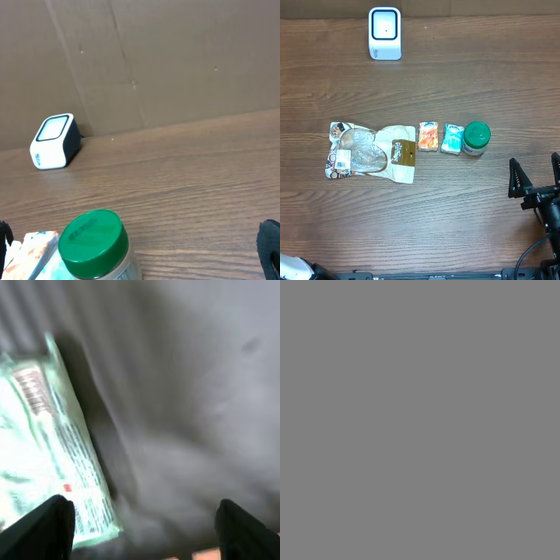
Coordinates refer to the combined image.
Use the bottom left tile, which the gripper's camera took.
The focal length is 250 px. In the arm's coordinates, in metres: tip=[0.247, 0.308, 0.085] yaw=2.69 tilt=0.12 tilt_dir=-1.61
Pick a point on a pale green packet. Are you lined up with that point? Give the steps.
Pale green packet: at (25, 459)
Going straight down, the gripper lands at: (146, 441)
Offset right in the image ≈ -0.066 m
Offset up in the image ≈ -0.004 m
Image right, in the arm's axes = (cos(yaw), sin(yaw)) = (cos(2.69), sin(2.69)) = (-0.900, 0.436)
Image up, in the arm's axes = (-sin(yaw), cos(yaw)) = (-0.436, -0.900)
Move = offset right · image right + offset up · image up = -0.066 · (-0.900, 0.436) + (-0.004) · (-0.436, -0.900) = (0.061, -0.025) m
New position = tip + move = (0.247, 0.308) + (0.061, -0.025) = (0.308, 0.283) m
Distance to move = √(0.061² + (-0.025)²) = 0.066 m
Lined up (within 0.02 m)? 0.066 ≥ 0.02, so no
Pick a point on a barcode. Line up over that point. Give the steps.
Barcode: at (30, 391)
Going straight down, the gripper lands at: (146, 441)
Offset right in the image ≈ -0.059 m
Offset up in the image ≈ 0.034 m
Image right, in the arm's axes = (cos(yaw), sin(yaw)) = (cos(2.69), sin(2.69)) = (-0.900, 0.436)
Image up, in the arm's axes = (-sin(yaw), cos(yaw)) = (-0.436, -0.900)
Move = offset right · image right + offset up · image up = -0.059 · (-0.900, 0.436) + 0.034 · (-0.436, -0.900) = (0.038, -0.056) m
New position = tip + move = (0.247, 0.308) + (0.038, -0.056) = (0.285, 0.252) m
Distance to move = √(0.038² + (-0.056)²) = 0.068 m
Lined up before the move (within 0.02 m)? 0.068 ≥ 0.02, so no
